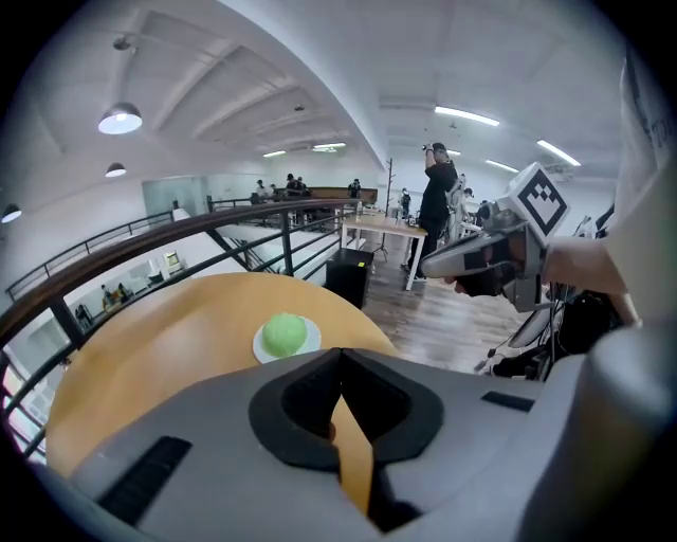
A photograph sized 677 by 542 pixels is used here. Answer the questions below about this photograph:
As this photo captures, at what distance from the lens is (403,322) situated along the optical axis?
1469 mm

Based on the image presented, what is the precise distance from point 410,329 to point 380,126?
4.874 meters

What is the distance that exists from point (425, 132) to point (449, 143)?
1013 mm

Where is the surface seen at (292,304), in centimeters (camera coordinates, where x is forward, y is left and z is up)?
(46.0, 13.7, -10.6)

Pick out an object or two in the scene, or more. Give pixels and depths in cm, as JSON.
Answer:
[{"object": "dish", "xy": [260, 346], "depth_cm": 30.8}, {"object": "vegetable", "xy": [282, 332], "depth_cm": 30.0}]

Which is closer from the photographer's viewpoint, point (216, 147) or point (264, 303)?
point (264, 303)

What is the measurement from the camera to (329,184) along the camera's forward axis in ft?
19.877

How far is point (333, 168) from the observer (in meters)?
5.741

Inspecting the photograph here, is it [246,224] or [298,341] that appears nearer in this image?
[298,341]

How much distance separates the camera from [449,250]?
0.184 metres

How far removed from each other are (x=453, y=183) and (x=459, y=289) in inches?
75.33

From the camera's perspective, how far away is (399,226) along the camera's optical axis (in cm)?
184.3

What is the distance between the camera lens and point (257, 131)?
4176 mm

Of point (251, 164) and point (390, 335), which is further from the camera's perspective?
point (251, 164)

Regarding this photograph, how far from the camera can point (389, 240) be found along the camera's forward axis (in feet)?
13.020

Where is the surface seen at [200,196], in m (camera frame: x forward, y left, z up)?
(4.550, 5.144, 2.716)

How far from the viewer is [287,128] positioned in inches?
164.81

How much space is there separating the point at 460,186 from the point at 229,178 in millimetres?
7720
